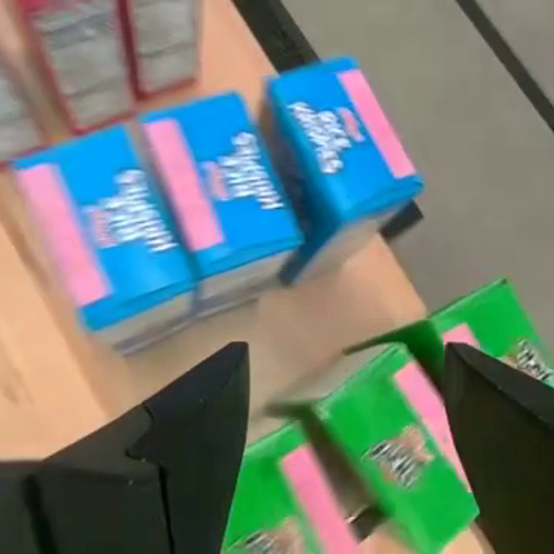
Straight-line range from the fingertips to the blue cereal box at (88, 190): 13 centimetres.
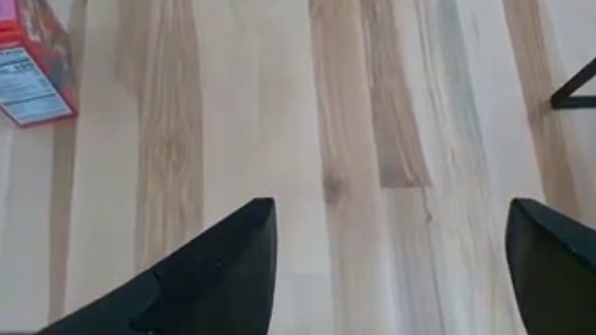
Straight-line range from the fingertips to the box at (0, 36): 29 centimetres.
